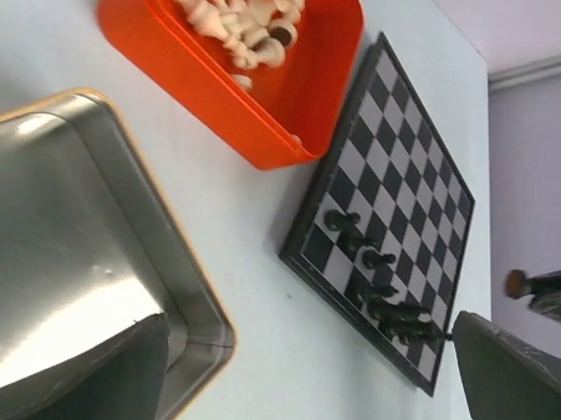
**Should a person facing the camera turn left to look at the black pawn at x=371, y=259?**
Yes

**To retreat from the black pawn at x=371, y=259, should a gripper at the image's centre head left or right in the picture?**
Left

